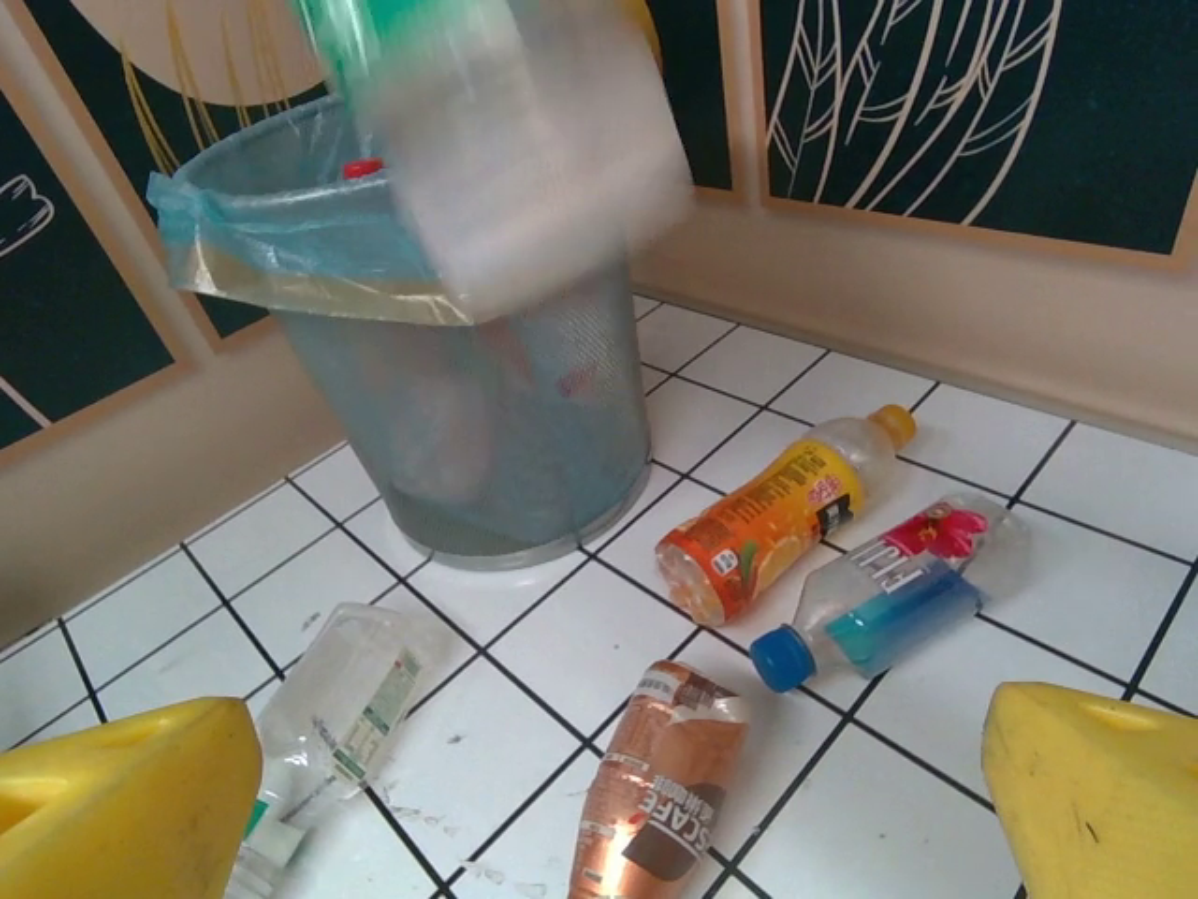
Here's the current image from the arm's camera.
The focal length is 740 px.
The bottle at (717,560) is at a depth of 41.6 centimeters.
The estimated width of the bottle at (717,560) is 5.3 centimeters.
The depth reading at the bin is 43.8 centimeters.
